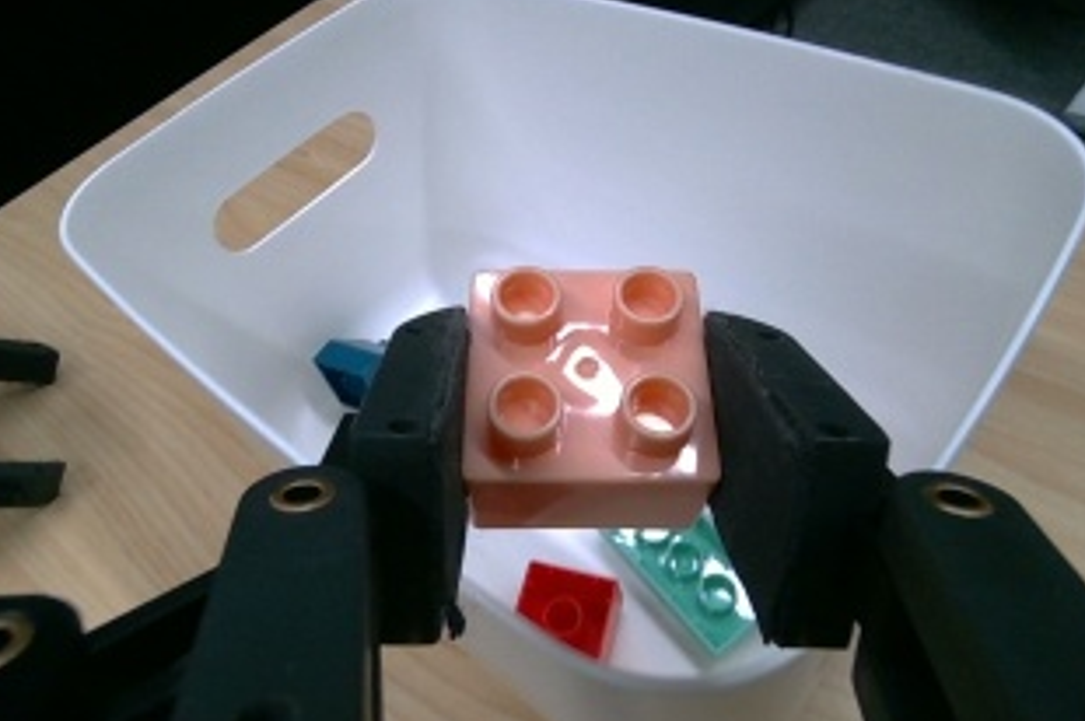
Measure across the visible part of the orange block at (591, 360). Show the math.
True size ≈ 3.8 cm
Edges: (591, 271), (591, 526)
Apparent size = 526 - 271 = 255 px
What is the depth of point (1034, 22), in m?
1.480
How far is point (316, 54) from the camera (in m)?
0.293
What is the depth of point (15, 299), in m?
0.464
